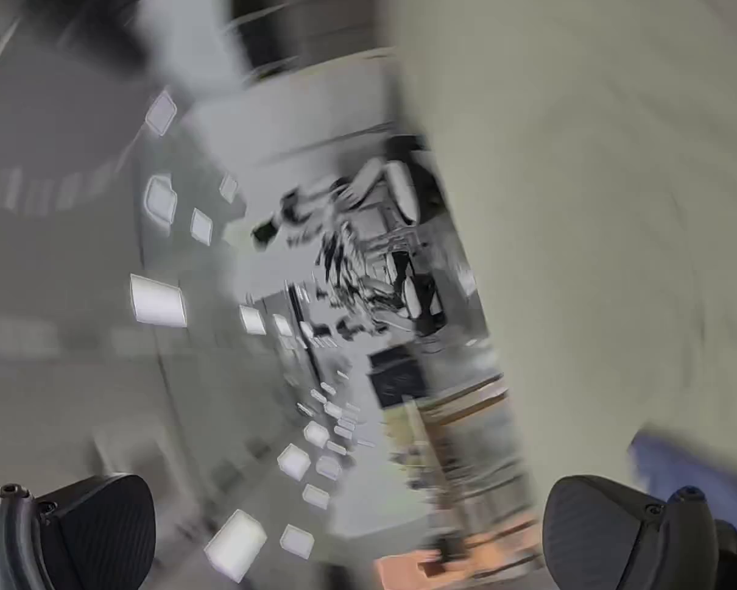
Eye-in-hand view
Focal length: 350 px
From the viewpoint, point (590, 278) is farther than point (605, 243) by approximately 65 mm.
From the viewpoint, point (471, 200) is farther than point (601, 324) by approximately 375 mm.
From point (605, 243) to point (591, 222) it is 35 mm.
